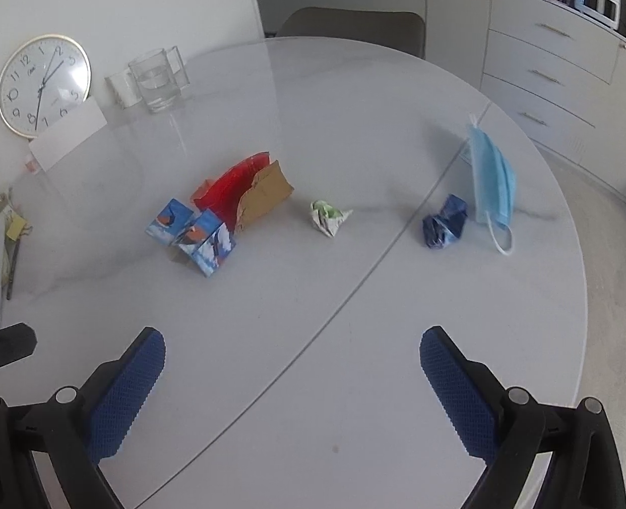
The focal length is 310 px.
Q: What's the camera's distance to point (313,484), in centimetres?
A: Close to 18.3 centimetres.
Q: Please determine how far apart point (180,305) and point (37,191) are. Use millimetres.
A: 511 millimetres or so.
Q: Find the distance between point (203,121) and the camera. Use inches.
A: Its depth is about 19.0 inches.
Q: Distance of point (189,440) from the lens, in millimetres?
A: That's 205 millimetres.
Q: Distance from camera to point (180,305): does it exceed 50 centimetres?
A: no
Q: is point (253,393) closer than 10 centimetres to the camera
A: no
